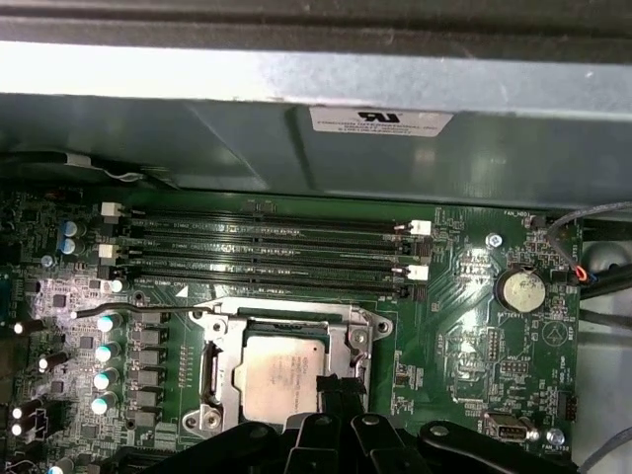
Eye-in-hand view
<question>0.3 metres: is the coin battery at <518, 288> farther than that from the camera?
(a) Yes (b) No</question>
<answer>b</answer>
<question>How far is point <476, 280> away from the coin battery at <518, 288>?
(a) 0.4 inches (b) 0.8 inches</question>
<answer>b</answer>
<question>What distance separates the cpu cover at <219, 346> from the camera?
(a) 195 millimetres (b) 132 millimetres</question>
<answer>a</answer>
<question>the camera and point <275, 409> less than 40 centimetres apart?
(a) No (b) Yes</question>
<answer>b</answer>
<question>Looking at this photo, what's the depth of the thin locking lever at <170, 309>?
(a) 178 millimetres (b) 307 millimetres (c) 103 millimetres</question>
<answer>a</answer>
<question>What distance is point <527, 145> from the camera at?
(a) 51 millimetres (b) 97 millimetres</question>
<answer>b</answer>
